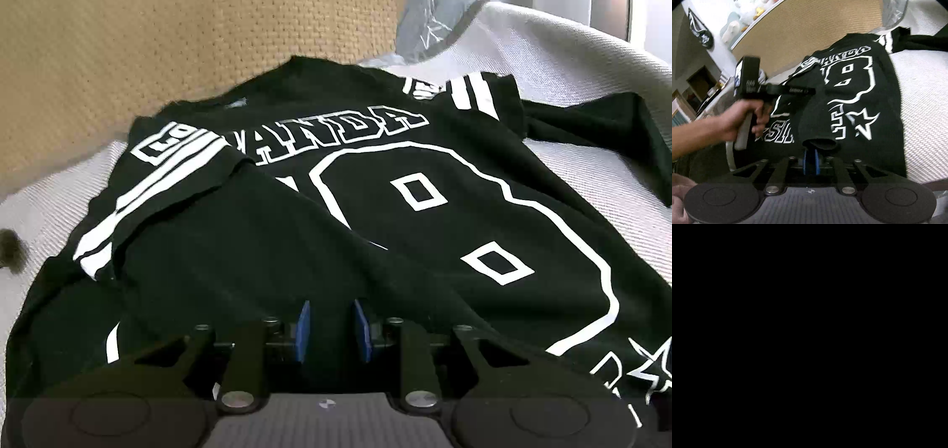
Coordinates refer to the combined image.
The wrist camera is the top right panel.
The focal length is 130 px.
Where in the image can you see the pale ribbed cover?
(922,103)

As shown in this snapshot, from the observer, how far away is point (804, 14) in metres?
0.480

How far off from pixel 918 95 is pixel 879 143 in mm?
102

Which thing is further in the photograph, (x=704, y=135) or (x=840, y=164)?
(x=704, y=135)

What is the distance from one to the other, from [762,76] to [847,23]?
0.613 metres

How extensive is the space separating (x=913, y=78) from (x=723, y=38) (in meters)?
1.282

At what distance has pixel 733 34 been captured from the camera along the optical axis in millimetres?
716

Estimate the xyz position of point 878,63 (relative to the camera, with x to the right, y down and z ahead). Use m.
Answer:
(0.157, -0.137, 0.251)

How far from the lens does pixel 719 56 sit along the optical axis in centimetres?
88.5

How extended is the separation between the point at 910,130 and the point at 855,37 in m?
0.472

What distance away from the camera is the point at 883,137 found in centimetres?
14.1

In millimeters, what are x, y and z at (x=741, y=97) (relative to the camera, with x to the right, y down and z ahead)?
(-134, -47, 222)

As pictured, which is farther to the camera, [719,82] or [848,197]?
[719,82]

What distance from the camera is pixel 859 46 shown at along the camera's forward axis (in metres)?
0.377

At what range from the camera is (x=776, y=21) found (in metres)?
0.547

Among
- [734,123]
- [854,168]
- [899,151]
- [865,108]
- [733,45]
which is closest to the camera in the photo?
[854,168]

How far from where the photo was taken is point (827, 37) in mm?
528

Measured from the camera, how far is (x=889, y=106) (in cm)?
16.3
